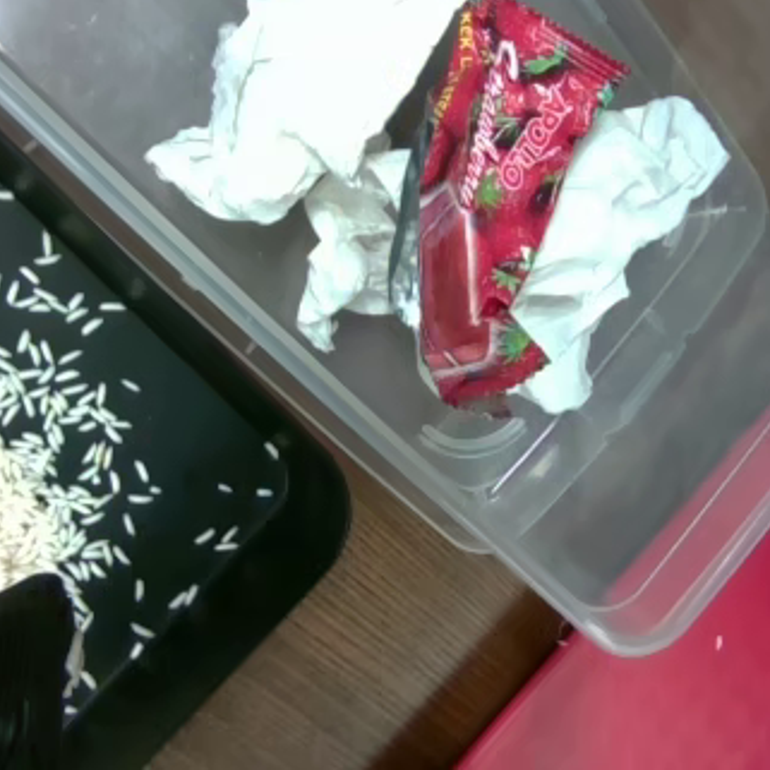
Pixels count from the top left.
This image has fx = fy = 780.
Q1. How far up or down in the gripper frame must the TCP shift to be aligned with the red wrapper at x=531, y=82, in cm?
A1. 3.8 cm up

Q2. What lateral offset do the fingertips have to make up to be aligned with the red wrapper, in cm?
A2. 2.3 cm right

